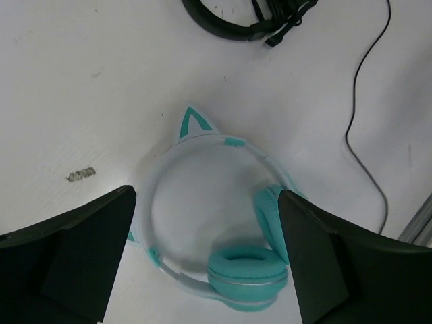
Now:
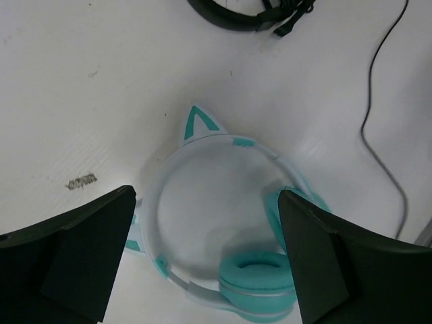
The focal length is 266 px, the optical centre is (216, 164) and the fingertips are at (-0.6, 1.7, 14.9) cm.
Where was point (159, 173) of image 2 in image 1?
[154, 169]
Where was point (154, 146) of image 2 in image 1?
[151, 143]
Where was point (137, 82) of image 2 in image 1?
[137, 83]
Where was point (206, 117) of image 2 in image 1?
[201, 118]
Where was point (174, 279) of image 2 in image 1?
[165, 269]
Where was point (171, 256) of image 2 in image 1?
[163, 248]
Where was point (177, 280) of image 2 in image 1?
[169, 270]
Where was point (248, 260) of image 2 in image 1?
[236, 254]
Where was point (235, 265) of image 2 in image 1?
[223, 257]
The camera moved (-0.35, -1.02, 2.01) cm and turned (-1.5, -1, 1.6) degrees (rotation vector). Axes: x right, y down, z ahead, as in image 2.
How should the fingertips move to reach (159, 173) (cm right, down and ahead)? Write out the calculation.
In image 1: (154, 169)
Lens distortion: small
Without the rotation = (154, 169) rotated by (1.5, 1, -1.6) degrees = (159, 164)
Shift in y = 164 - 173 = -9 px, too small to triangulate
Estimated depth ≈ 29.4 cm
Right of the camera = (x - centre x) * depth / focal length = (159 - 216) * 29.4 / 266 = -6.3 cm
Down from the camera = (y - centre y) * depth / focal length = (173 - 164) * 29.4 / 266 = 1.0 cm
From the fingertips = (right, down, depth) - fingertips = (-6.3, 1.0, 29.4) - (-0.6, 1.7, 14.9) = (-5.7, -0.7, 14.5) cm
Is that point where the fingertips would close? no
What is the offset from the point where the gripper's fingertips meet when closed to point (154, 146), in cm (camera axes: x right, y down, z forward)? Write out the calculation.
In image 1: (151, 143)
Lens distortion: small
Without the rotation = (151, 143) rotated by (1.5, 1, -1.6) degrees = (155, 138)
Shift in y = 138 - 146 = -8 px, too small to triangulate
Estimated depth ≈ 29.4 cm
Right of the camera = (x - centre x) * depth / focal length = (154 - 216) * 29.4 / 266 = -6.9 cm
Down from the camera = (y - centre y) * depth / focal length = (146 - 164) * 29.4 / 266 = -2.0 cm
From the fingertips = (right, down, depth) - fingertips = (-6.9, -2.0, 29.4) - (-0.6, 1.7, 14.9) = (-6.3, -3.7, 14.5) cm
Is that point where the fingertips would close? no
